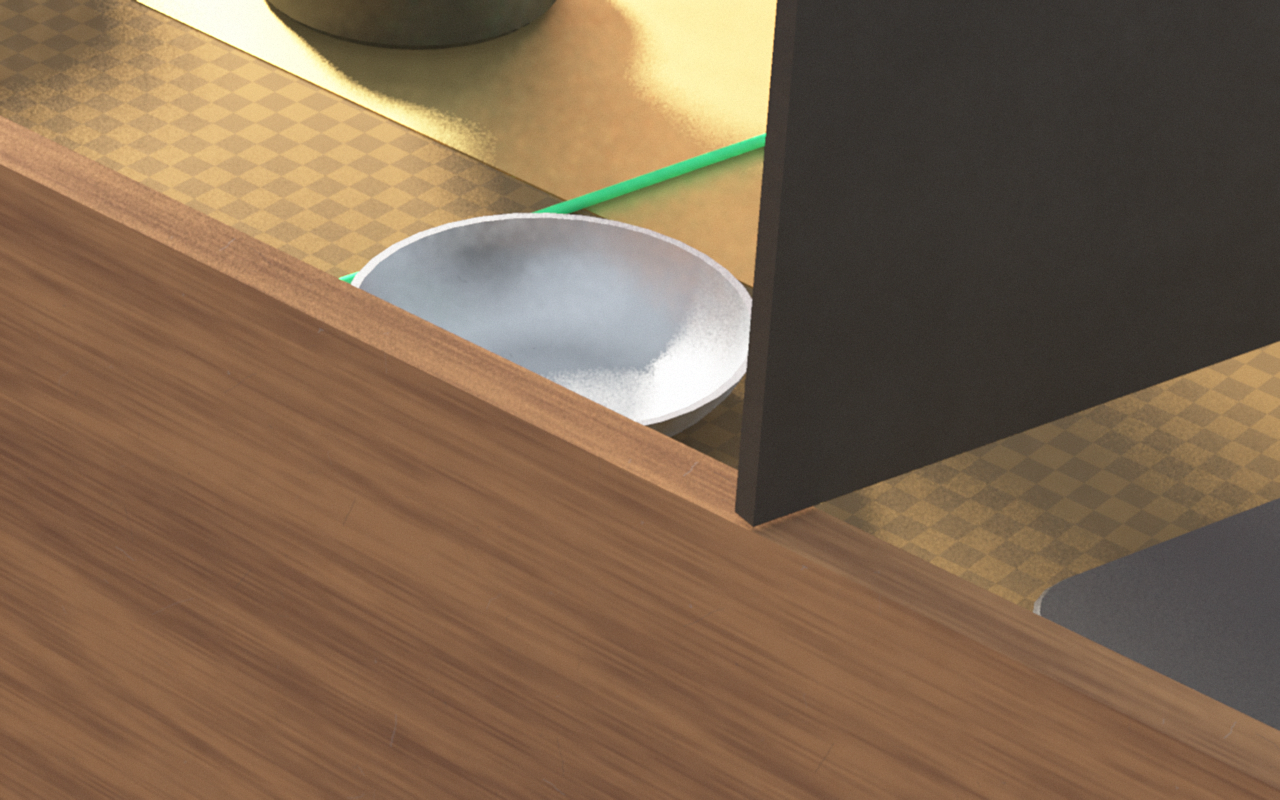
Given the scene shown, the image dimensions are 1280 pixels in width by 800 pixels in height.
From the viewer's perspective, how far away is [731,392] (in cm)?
139.2

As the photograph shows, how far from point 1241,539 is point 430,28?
0.415 meters

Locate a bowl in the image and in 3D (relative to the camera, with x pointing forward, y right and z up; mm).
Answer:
[581,307], at (1413, -20, 31)

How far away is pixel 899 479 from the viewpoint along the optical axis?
4.440ft

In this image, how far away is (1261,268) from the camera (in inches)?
44.56

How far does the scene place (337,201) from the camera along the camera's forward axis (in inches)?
58.43

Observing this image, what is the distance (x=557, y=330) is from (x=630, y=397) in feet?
0.150

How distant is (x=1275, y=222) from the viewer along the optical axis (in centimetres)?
112.6

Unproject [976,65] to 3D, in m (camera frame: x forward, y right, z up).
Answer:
(1.027, 0.083, 0.082)

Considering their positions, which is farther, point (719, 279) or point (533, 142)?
point (533, 142)

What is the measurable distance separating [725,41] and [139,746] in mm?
450

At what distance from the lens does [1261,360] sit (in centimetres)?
142.8

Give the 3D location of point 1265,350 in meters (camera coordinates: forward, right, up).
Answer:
(1.434, 0.215, 0.017)

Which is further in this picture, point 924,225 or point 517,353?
point 517,353

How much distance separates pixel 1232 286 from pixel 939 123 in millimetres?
137

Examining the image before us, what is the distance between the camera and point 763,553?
41.89 inches

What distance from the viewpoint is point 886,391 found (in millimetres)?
1066

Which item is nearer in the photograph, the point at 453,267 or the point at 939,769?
the point at 939,769
